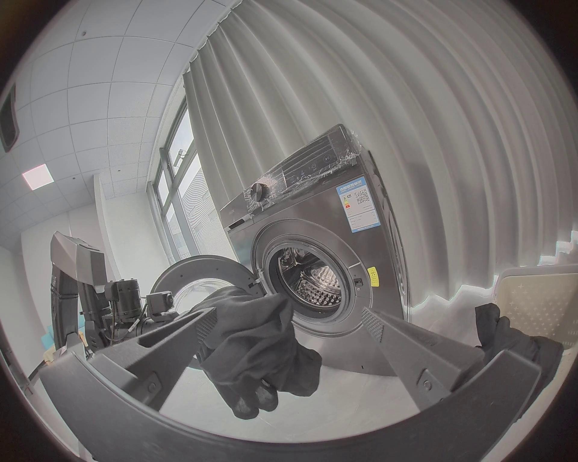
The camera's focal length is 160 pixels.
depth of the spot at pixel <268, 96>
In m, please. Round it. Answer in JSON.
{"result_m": 0.81}
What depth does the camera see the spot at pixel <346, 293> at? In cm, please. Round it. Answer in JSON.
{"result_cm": 40}
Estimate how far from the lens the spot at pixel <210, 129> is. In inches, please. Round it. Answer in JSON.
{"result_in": 43}
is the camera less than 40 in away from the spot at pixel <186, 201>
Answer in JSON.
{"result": false}
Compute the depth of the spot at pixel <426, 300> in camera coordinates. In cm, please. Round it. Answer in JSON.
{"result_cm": 62}
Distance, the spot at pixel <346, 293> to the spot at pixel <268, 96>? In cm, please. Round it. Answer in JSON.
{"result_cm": 115}
